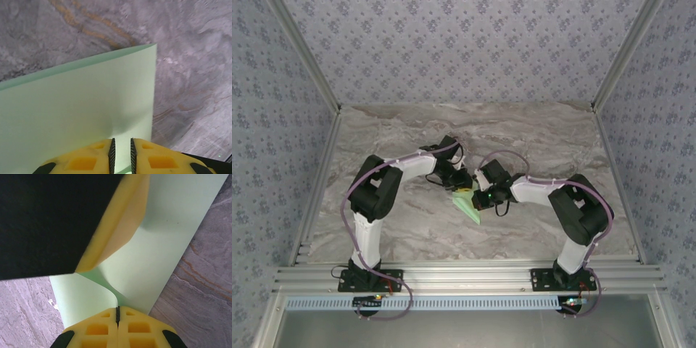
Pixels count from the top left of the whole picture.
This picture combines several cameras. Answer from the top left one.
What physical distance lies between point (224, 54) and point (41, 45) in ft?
0.540

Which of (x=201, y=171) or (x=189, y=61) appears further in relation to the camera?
(x=189, y=61)

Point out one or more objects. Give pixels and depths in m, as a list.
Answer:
- paper [70, 107]: 0.074 m

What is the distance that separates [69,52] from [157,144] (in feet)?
0.197

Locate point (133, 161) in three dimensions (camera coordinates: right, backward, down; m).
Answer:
(0.009, -0.078, 0.037)

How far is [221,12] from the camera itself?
0.402 ft

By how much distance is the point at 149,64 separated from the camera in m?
0.094

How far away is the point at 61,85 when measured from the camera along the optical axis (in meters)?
0.068

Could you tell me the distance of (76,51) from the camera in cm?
6.9

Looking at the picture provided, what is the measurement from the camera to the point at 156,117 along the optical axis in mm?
125

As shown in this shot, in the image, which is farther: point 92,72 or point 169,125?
point 169,125

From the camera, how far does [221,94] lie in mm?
187

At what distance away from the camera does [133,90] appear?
0.304 feet

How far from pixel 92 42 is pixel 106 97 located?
0.028m

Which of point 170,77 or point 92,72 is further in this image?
point 170,77

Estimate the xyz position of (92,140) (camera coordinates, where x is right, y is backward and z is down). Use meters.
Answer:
(-0.013, -0.091, 0.031)

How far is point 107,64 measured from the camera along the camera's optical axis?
7.6 cm

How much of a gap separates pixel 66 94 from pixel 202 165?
0.204 feet
